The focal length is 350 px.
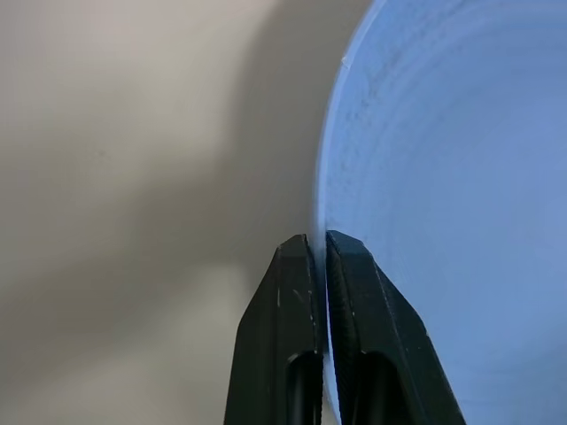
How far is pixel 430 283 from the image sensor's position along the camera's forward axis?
125 millimetres

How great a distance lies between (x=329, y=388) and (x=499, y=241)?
0.086 metres

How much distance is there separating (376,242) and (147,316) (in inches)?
3.07

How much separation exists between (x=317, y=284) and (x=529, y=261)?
10.1cm

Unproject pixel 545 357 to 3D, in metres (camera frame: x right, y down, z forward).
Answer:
(0.106, 0.058, 0.141)

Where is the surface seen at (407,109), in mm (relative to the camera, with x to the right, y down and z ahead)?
(42, -36, 118)

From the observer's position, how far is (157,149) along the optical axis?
103 mm

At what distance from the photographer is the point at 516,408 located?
0.138 meters

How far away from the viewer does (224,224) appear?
110 millimetres

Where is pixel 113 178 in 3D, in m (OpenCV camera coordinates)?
(-0.051, -0.011, 0.103)

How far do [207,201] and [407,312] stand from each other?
67 millimetres

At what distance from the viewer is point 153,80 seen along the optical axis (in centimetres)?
10.1

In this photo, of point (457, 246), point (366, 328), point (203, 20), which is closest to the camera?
point (366, 328)

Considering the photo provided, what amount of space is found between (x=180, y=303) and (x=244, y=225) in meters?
0.032

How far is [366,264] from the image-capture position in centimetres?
7.8

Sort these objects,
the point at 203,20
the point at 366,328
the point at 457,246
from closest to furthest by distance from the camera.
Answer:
1. the point at 366,328
2. the point at 203,20
3. the point at 457,246

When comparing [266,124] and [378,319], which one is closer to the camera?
[378,319]

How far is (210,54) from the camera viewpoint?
0.336ft

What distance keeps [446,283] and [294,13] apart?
105 mm

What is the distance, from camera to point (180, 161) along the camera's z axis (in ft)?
0.345

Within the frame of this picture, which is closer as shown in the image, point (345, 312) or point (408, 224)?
point (345, 312)

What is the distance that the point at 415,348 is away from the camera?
6.3 centimetres

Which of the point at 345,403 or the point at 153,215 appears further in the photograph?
the point at 153,215
